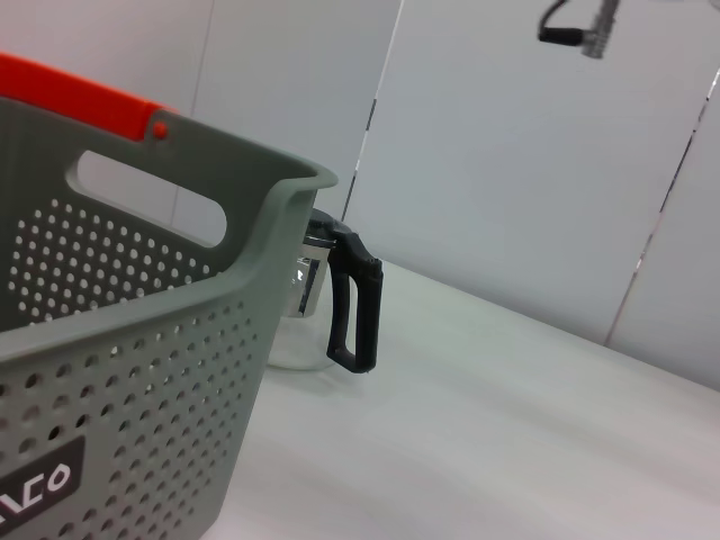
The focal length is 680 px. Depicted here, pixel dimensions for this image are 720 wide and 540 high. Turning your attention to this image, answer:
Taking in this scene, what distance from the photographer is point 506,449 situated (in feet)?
1.75

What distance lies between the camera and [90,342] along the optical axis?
0.20 meters

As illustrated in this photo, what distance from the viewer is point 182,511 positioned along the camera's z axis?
0.989 ft

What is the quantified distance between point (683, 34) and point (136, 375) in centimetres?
77.0

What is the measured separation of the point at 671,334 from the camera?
865 millimetres

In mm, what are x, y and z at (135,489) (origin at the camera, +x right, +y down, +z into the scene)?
(-80, 80, 255)

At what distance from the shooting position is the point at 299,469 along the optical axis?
43.1 centimetres

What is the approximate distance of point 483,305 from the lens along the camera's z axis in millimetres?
889

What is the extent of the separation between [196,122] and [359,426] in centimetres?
25.2

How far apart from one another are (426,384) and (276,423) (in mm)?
178

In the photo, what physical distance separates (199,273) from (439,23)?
1.990 ft

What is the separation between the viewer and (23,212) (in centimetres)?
41.4

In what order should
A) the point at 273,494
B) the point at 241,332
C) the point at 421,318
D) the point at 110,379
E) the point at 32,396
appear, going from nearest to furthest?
the point at 32,396, the point at 110,379, the point at 241,332, the point at 273,494, the point at 421,318

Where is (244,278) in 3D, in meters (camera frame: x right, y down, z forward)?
(-0.041, 0.001, 0.262)

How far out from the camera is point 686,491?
55.6 cm

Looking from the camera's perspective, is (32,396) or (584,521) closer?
(32,396)

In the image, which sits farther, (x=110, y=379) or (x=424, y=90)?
(x=424, y=90)

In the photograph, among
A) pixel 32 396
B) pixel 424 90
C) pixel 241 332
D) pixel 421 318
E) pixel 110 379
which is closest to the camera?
pixel 32 396

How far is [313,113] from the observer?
0.80 metres

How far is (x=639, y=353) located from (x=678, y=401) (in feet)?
0.45

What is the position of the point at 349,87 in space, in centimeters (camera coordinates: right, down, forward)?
(-0.4, -23.2, 84.7)

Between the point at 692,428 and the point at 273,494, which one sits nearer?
the point at 273,494

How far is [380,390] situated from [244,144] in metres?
0.28
